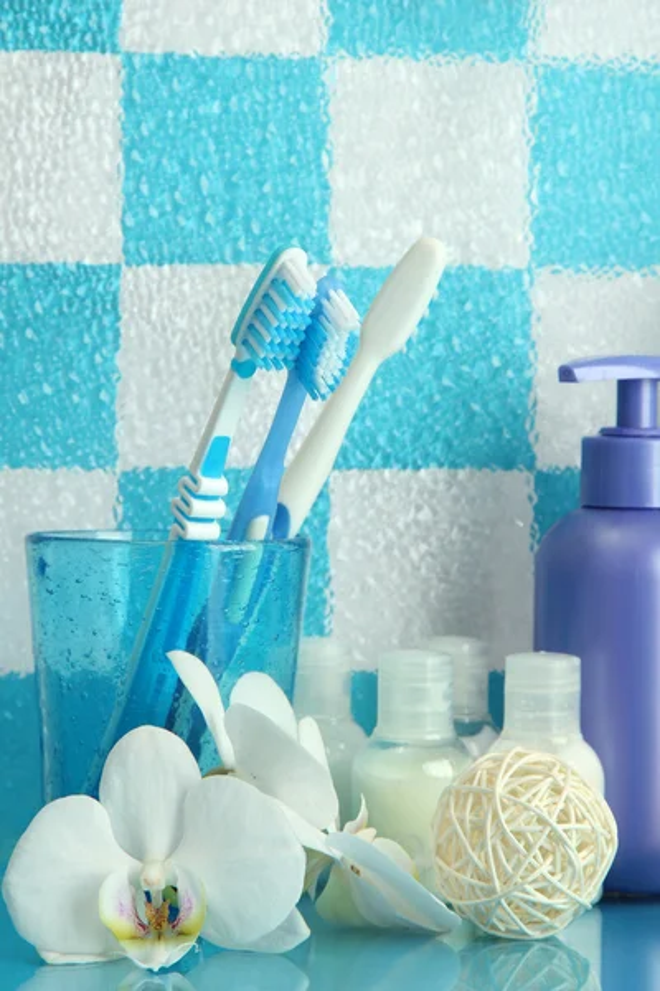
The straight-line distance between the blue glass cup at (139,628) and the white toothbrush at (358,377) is 0.11 meters.
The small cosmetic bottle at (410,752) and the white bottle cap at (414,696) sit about 0.02 meters from each other.
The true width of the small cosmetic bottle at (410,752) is 0.03 meters.
